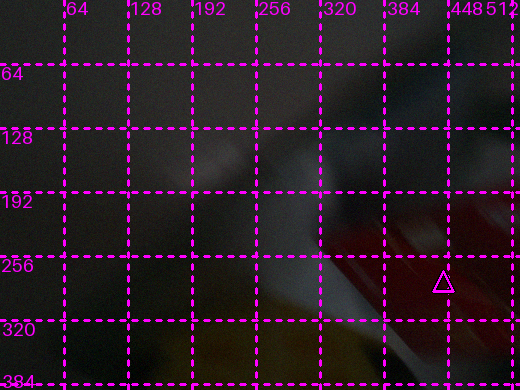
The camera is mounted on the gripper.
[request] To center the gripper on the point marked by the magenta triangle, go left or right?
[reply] Right.
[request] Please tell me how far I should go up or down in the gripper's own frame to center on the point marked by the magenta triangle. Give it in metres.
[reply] 0.012 m up.
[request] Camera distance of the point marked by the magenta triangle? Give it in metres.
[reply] 0.088 m.
